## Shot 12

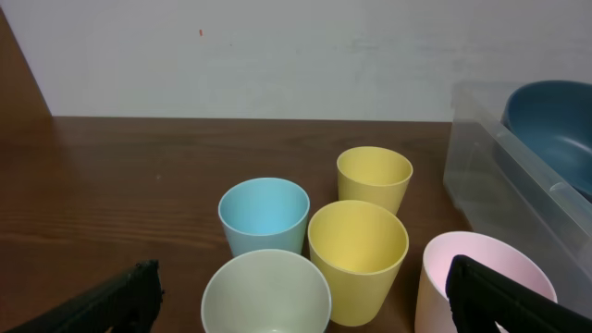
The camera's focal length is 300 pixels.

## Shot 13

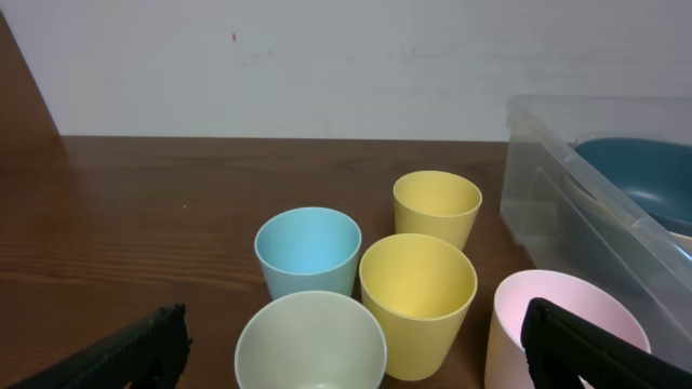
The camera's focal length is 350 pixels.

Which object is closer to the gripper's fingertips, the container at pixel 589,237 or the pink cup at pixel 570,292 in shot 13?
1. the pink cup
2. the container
1. the pink cup
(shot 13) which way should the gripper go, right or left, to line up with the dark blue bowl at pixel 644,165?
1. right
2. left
1. right
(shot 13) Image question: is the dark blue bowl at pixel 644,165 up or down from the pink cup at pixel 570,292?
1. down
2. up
2. up
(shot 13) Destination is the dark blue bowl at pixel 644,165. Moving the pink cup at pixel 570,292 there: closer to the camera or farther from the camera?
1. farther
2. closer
1. farther
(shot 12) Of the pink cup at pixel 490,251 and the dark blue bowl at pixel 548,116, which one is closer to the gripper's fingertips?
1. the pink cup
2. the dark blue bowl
1. the pink cup
